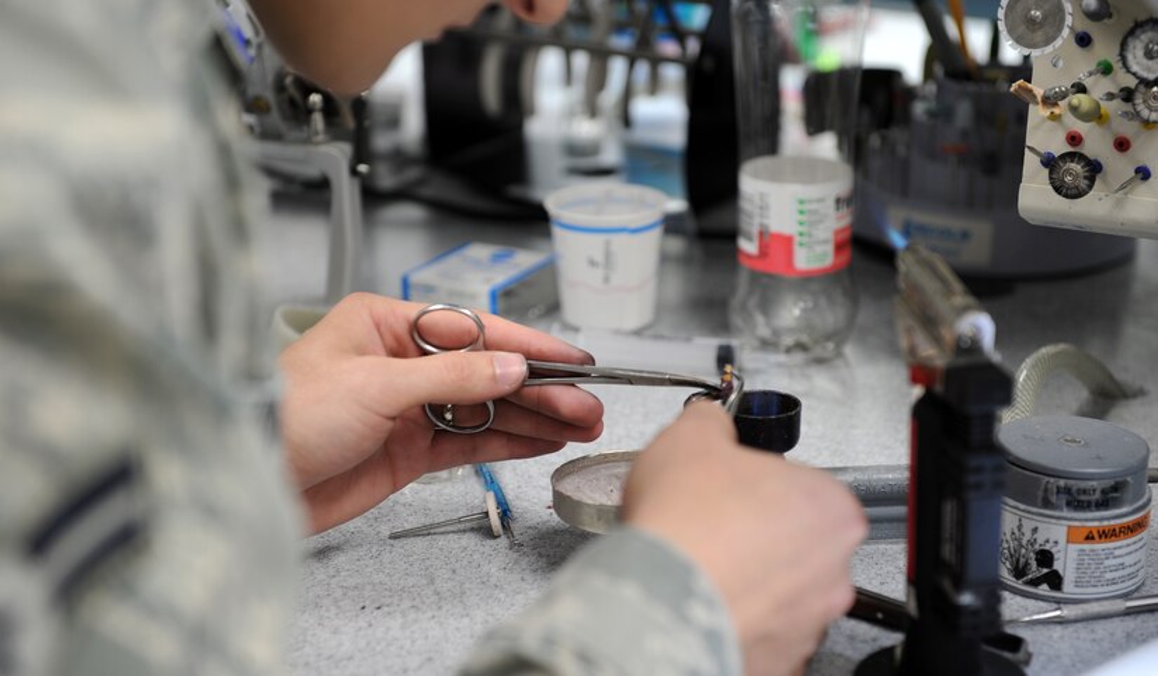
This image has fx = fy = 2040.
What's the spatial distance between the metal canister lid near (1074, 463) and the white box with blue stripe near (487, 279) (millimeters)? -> approximately 422 mm
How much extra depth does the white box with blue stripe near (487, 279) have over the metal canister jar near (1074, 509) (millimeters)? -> approximately 325 mm
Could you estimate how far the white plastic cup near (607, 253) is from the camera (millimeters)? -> approximately 1165 mm
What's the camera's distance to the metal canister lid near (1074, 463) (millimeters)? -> approximately 859 mm
